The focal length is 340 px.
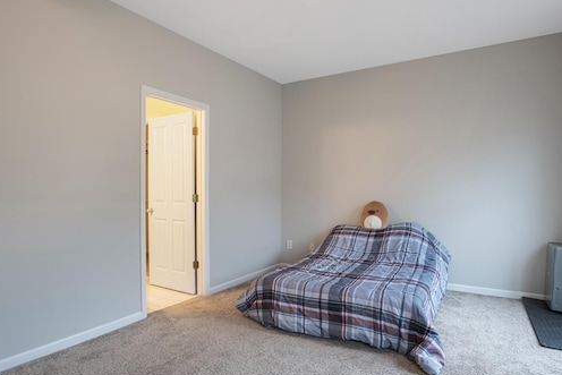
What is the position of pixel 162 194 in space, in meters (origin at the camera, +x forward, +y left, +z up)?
(3.94, 1.40, -0.08)

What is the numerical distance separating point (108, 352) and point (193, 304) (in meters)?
1.07

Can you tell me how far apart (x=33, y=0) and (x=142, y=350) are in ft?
8.28

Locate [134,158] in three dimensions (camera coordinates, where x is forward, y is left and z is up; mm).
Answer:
(2849, 1263, 255)

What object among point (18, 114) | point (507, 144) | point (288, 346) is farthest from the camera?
point (507, 144)

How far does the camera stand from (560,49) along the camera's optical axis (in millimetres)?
3424

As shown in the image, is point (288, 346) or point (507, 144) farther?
point (507, 144)

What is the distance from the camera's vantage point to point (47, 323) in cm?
230

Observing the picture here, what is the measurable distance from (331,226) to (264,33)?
8.44ft

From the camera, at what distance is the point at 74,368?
214 centimetres

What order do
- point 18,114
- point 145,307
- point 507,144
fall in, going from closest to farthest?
point 18,114, point 145,307, point 507,144

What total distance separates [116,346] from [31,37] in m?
2.23

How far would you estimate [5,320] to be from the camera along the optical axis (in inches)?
82.3

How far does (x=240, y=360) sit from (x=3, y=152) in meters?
2.04

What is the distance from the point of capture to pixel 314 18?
118 inches

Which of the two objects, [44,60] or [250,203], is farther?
[250,203]

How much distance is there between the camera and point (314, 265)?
11.3 ft

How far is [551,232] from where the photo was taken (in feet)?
11.5

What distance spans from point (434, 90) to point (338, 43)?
1.30 metres

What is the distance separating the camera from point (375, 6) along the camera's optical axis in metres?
2.79

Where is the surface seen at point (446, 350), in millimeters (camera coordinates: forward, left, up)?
(2494, -1171, -1153)

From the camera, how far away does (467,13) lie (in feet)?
9.69
